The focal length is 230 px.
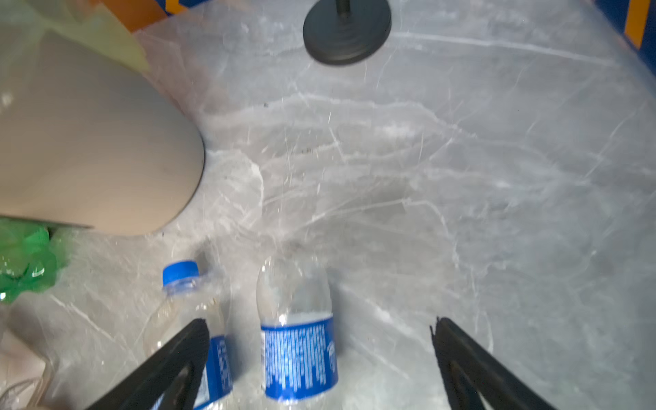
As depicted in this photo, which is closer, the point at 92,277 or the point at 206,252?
the point at 206,252

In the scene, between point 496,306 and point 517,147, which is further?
point 517,147

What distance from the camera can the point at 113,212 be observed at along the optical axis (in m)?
0.22

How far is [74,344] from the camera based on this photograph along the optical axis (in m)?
0.26

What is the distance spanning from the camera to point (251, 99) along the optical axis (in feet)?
1.01

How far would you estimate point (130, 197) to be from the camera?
0.716 feet

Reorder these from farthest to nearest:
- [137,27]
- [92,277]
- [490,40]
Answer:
[137,27], [92,277], [490,40]

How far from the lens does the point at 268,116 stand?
293 mm

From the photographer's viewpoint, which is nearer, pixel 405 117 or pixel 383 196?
pixel 383 196

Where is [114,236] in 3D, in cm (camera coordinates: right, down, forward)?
(-26.2, 4.6, 29.4)

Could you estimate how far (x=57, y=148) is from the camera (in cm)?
15.6

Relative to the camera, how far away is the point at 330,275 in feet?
0.72

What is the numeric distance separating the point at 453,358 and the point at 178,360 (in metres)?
0.09

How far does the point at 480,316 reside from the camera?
0.604 ft

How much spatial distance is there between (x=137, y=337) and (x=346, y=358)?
0.735 ft

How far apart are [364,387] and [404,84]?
0.28m

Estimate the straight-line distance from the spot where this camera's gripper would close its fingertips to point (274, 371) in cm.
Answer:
9.1

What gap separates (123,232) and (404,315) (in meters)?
0.30

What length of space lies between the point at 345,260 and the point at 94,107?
0.752 feet

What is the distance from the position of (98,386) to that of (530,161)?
1.558 feet

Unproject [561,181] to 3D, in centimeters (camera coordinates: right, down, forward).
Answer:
(20.9, -1.4, 19.9)

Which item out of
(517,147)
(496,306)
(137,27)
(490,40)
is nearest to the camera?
(496,306)

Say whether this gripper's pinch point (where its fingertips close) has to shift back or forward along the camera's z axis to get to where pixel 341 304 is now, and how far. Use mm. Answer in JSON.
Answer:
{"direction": "forward", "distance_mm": 115}

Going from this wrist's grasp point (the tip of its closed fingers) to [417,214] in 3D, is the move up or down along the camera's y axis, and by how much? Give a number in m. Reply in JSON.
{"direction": "up", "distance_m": 0.036}

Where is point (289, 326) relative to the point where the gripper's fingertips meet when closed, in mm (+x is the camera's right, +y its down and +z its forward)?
(-20, 33, 67)

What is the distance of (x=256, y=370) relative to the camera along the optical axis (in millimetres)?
211

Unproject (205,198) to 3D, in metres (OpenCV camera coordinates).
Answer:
(-0.138, 0.000, 0.279)
